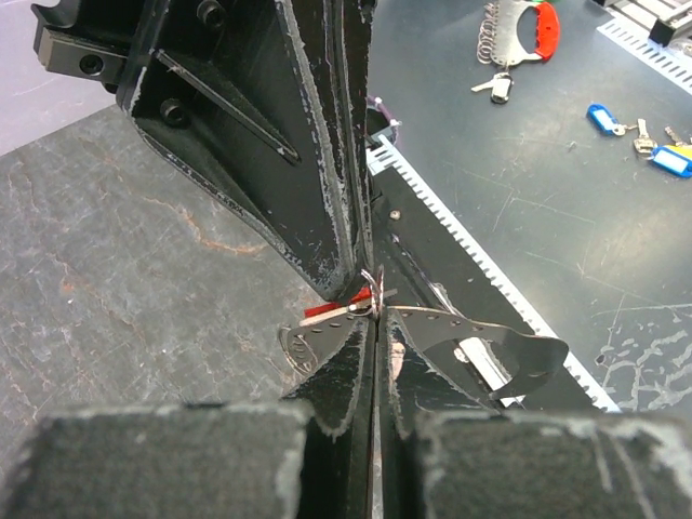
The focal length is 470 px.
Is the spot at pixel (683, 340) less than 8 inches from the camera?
No.
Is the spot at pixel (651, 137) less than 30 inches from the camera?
Yes.
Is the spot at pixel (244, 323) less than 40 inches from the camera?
Yes.
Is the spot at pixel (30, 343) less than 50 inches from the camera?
Yes.
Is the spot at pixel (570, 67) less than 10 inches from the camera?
No.
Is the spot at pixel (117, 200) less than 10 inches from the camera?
No.
